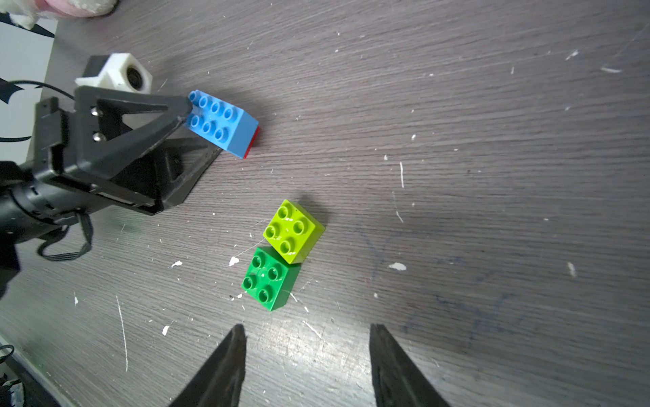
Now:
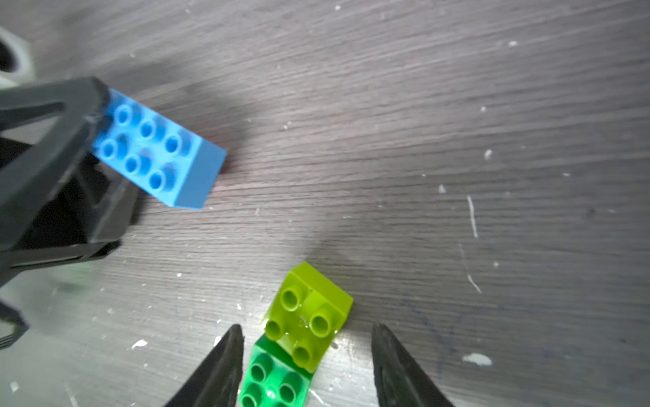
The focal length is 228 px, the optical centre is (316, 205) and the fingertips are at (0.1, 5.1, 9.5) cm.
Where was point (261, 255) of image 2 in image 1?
[270, 199]
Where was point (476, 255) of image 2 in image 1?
[402, 199]
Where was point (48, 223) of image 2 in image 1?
[138, 176]
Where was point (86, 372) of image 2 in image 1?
[133, 286]
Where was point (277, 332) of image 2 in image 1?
[272, 235]
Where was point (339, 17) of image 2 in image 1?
[337, 56]
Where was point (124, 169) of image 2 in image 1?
[202, 131]
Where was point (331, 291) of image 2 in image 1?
[310, 217]
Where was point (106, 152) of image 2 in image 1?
[193, 123]
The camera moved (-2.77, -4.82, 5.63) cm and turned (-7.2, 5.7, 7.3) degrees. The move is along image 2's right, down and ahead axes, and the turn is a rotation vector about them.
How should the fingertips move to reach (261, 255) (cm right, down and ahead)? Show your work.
Same point in image 1: (270, 199)
Lens distortion: small
With the camera's turn undone = (270, 199) rotated by (7.2, -5.7, -7.3) degrees = (243, 177)
Disparity in y = 177 - 255 = -78 px
Pixels from centre = 177 - 205 = -28 px
Depth = (focal length · move down - pixels from centre · move ahead) / disparity = (228 · (-4.82) - (-28) · 5.63) / (-78) = (-1098.96 - (-157.64)) / (-78) = -941.32 / (-78) = 12.1 cm
Right of the camera ≈ -2.9 cm
Down from the camera ≈ 2.5 cm
From the fingertips = (right, down, depth) - fingertips = (-2.9, 2.5, 12.1) - (0.1, 5.1, 9.5) = (-3.0, -2.6, 2.6) cm
Between the fingers? no
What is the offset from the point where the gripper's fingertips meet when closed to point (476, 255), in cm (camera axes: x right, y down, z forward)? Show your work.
Same point in image 1: (402, 199)
Lens distortion: small
With the camera's turn undone = (402, 199) rotated by (7.2, -5.7, -7.3) degrees = (375, 161)
Disparity in x = 375 - 476 = -101 px
Pixels from centre = 375 - 316 = 59 px
Depth = (focal length · move right - pixels from centre · move ahead) / disparity = (228 · (-2.77) - 59 · 5.63) / (-101) = (-631.56 - 332.17) / (-101) = -963.73 / (-101) = 9.5 cm
Right of the camera = (x - centre x) · depth / focal length = (476 - 316) · 9.5 / 228 = 6.7 cm
Down from the camera = (y - centre y) · depth / focal length = (255 - 205) · 9.5 / 228 = 2.1 cm
From the fingertips = (right, down, depth) - fingertips = (6.7, 2.1, 9.5) - (0.1, 5.1, 9.5) = (6.6, -3.0, 0.0) cm
Between the fingers? no
